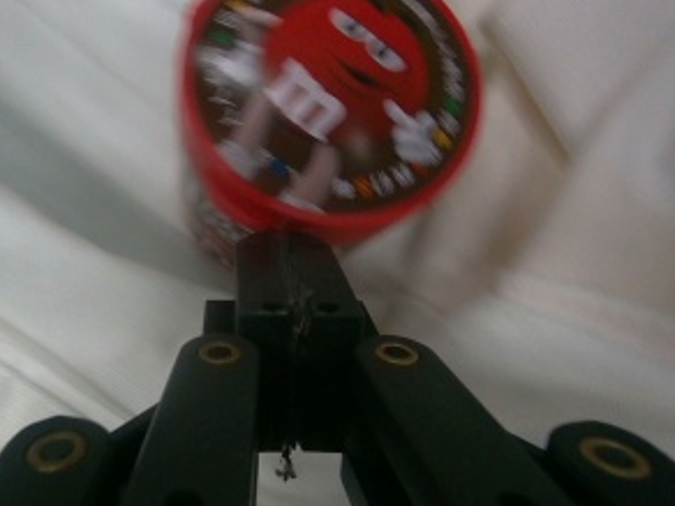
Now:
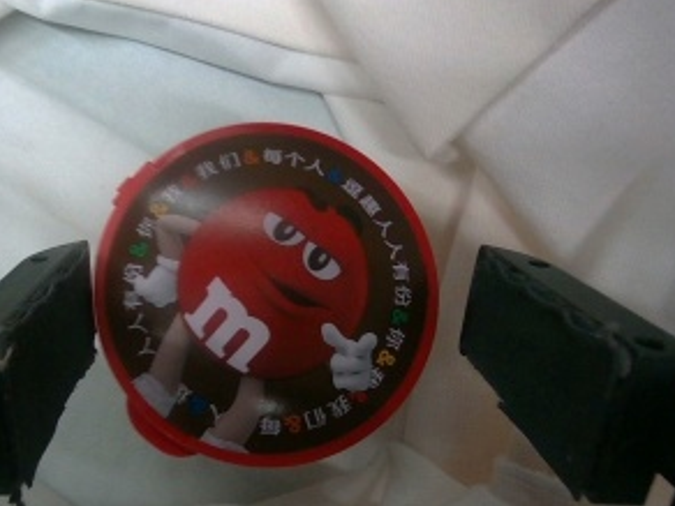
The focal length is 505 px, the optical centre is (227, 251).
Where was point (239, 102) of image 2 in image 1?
out of view
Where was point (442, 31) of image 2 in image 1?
out of view
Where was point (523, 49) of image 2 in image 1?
out of view
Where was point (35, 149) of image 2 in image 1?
[88, 2]
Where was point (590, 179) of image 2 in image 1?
[603, 52]
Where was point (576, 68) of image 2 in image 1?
out of view
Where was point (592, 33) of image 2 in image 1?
out of view
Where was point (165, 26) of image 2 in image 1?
out of view
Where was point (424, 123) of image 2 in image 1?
out of view
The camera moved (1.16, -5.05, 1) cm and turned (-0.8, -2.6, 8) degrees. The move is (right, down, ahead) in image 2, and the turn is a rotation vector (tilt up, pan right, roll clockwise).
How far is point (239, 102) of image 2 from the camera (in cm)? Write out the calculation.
Match in image 1: out of view, so can't triangulate
Depth by eye ≈ 17.7 cm
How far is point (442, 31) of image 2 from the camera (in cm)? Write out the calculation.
Match in image 1: out of view, so can't triangulate
Depth by eye ≈ 11.9 cm
